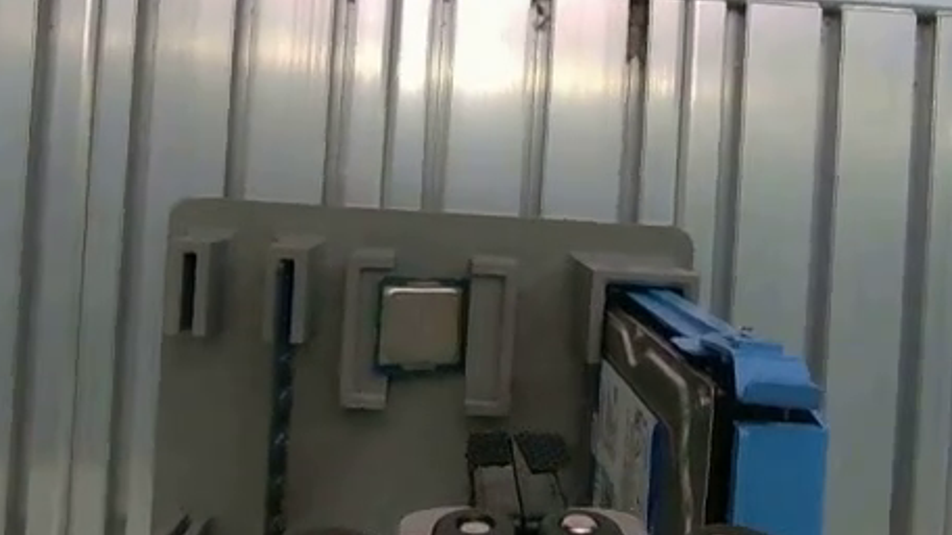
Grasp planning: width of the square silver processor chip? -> It's about 31 mm across.
